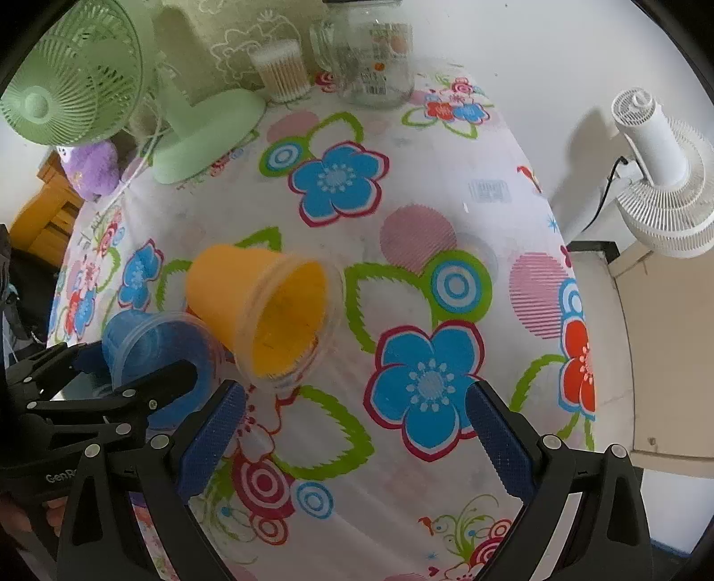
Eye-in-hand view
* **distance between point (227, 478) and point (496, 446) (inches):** 7.0
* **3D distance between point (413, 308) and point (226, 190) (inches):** 8.1
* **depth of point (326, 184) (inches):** 8.3
